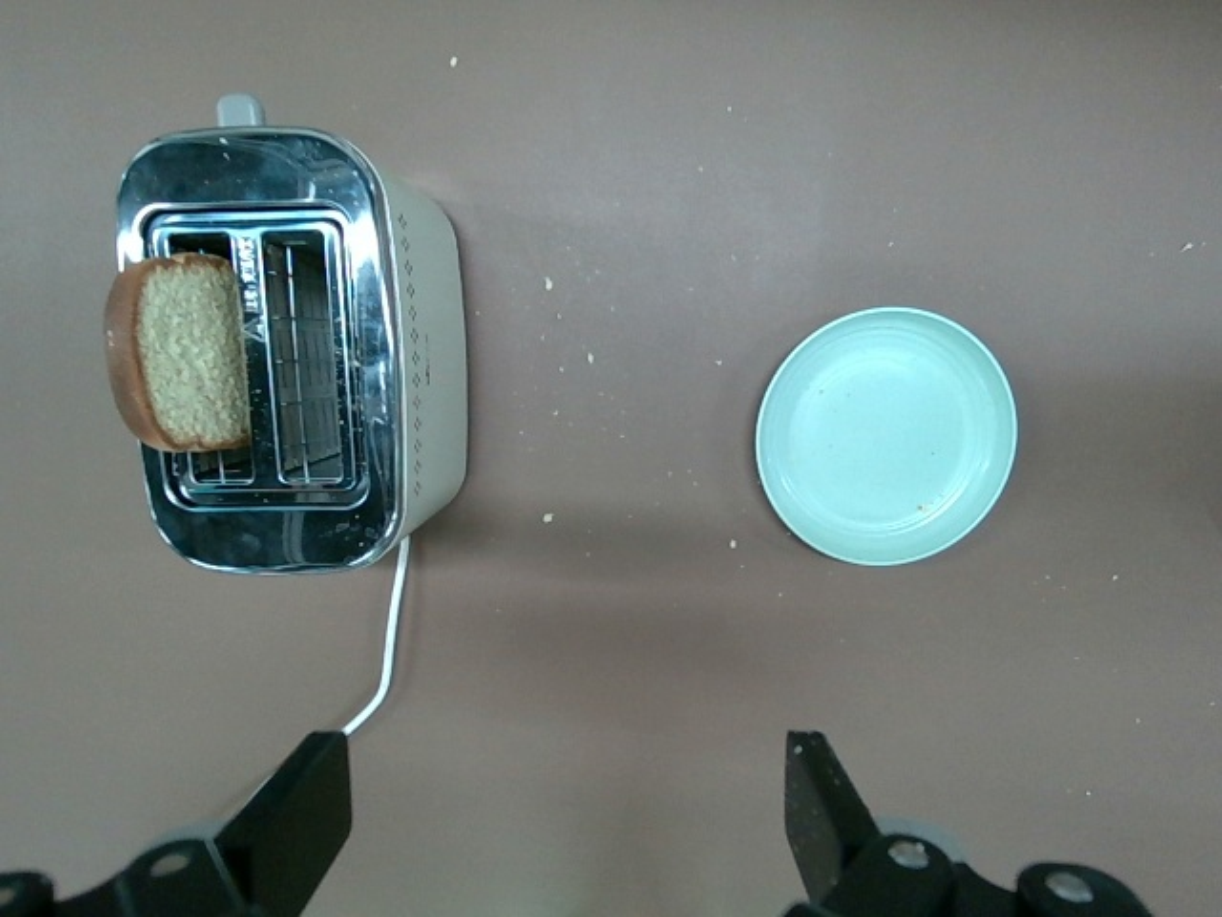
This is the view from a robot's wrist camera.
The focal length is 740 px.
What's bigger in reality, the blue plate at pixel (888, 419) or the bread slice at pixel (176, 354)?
blue plate

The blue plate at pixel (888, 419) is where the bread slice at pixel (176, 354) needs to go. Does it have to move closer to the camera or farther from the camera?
farther

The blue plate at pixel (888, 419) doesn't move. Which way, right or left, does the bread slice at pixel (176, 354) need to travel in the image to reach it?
right

